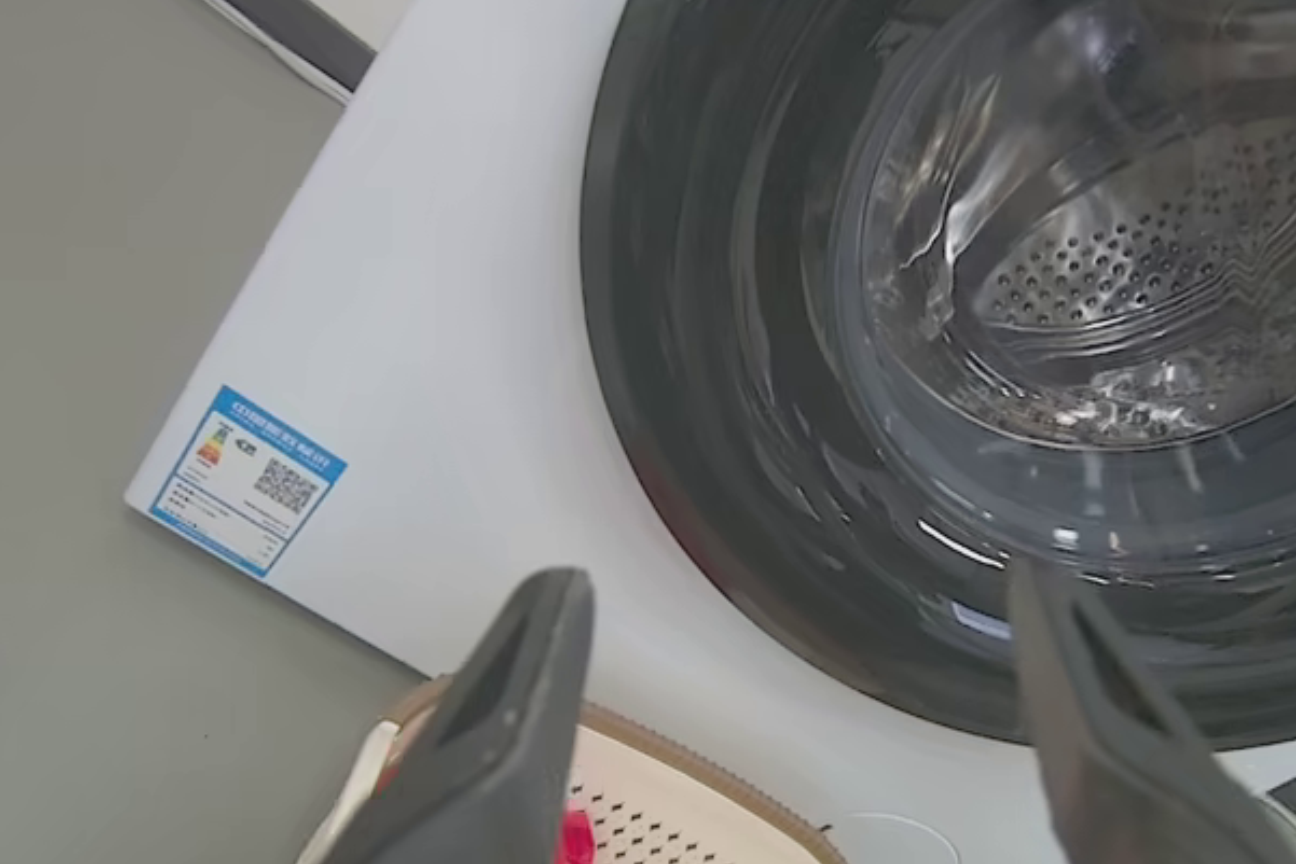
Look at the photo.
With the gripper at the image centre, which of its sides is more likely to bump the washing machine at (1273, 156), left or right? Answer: right
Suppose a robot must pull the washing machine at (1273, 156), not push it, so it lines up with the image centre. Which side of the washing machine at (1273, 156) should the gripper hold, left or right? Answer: left
